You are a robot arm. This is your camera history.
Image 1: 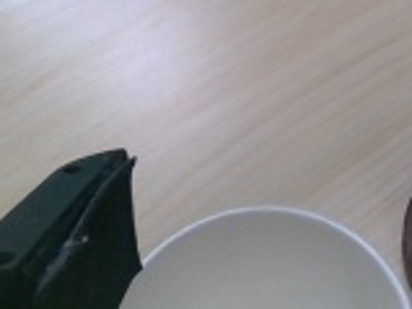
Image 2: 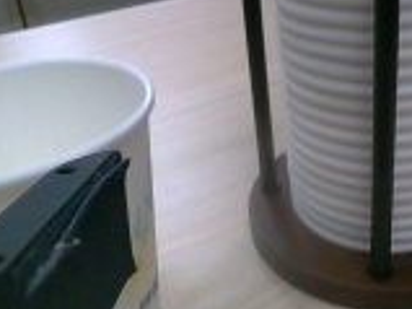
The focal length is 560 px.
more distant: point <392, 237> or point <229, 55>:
point <229, 55>
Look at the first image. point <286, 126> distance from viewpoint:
28 cm
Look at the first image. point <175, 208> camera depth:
26 cm
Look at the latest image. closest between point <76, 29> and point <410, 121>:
point <410, 121>
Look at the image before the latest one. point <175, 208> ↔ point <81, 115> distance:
9 cm
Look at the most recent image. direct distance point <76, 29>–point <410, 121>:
37 cm
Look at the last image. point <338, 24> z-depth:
15 cm
